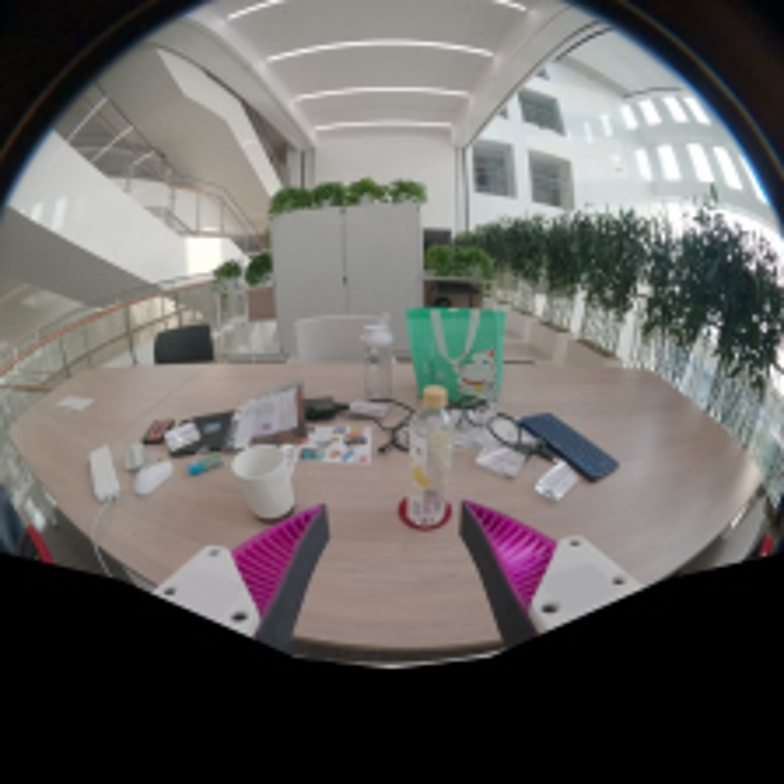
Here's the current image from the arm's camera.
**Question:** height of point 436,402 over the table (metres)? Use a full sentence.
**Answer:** Measured up from the table, point 436,402 is at 0.210 metres.

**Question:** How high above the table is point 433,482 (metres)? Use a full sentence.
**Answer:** Relative to the table, the height of point 433,482 is 0.094 metres.

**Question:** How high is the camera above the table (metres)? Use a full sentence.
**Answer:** The camera is 0.381 metres above the table.

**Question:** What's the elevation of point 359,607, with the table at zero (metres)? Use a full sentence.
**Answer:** Relative to the table, the height of point 359,607 is 0.000 metres.

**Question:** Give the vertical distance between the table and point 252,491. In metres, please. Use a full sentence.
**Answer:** Measured up from the table, point 252,491 is at 0.074 metres.

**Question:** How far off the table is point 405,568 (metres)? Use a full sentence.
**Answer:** Relative to the table, the height of point 405,568 is 0.000 metres.

